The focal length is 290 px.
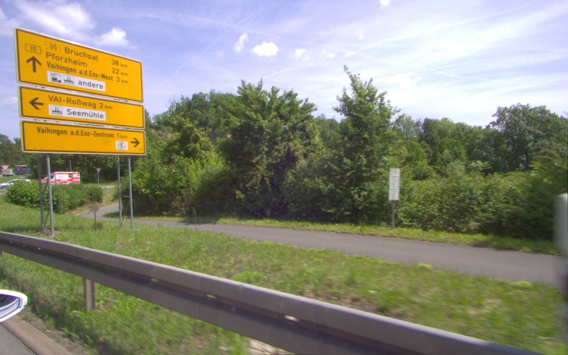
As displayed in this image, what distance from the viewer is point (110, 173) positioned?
76.2 m

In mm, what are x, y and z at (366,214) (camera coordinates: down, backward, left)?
(1107, -10468, -2952)

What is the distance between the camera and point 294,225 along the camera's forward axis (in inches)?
420

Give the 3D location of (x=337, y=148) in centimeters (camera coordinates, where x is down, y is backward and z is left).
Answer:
(-134, -1177, -218)

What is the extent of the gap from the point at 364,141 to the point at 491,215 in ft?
15.8

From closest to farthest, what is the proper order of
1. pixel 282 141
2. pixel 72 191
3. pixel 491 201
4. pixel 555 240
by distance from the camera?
pixel 555 240, pixel 491 201, pixel 282 141, pixel 72 191

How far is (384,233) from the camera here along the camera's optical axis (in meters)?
8.40

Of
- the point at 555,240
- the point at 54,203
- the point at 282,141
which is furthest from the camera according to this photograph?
the point at 54,203

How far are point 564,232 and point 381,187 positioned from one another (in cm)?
470

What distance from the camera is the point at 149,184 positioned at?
822 inches

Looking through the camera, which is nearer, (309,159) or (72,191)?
(309,159)

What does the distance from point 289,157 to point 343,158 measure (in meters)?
3.00

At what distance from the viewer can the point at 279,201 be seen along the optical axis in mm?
13289

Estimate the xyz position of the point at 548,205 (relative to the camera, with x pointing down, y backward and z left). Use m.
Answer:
(0.55, -7.26, -6.60)

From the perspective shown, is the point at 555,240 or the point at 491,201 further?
the point at 491,201

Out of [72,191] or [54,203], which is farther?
[72,191]

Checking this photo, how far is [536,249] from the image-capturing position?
6.09m

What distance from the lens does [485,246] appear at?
21.9ft

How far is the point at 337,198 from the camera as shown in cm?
1094

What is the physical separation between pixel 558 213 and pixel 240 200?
11.5 metres

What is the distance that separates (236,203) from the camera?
14649 mm

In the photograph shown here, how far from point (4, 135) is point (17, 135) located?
233 millimetres

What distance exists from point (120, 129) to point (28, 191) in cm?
1547
